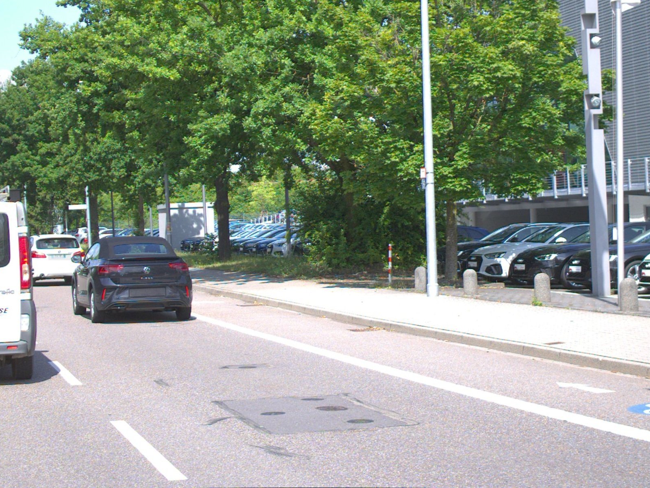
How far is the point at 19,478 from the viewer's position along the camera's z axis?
892 centimetres

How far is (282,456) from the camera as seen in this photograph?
377 inches

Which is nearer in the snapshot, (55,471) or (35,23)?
(55,471)

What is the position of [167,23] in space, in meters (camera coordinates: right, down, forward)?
(-3.83, -5.33, 33.85)

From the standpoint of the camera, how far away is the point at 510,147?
3175 centimetres

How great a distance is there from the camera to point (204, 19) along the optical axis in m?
33.6

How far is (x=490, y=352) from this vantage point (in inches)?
691

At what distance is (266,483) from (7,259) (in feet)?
28.1

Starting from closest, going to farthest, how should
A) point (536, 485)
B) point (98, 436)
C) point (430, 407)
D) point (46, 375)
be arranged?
point (536, 485), point (98, 436), point (430, 407), point (46, 375)

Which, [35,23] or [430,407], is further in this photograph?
[35,23]

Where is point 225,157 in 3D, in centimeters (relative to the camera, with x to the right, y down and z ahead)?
(-274, -235, 3821)

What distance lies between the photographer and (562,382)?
13.9 m

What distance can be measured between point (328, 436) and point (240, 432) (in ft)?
2.46

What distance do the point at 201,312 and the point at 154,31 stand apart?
43.7 feet

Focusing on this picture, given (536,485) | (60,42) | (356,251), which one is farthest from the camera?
(60,42)

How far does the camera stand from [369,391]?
13467 mm

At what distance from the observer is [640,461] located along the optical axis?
29.6 ft

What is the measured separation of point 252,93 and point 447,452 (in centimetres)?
3170

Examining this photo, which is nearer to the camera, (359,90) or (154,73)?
(359,90)

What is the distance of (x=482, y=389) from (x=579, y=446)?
3797 mm

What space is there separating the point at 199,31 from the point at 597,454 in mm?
25771

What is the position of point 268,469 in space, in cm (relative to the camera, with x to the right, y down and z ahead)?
(-37, 144, 900)

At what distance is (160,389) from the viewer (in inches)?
550
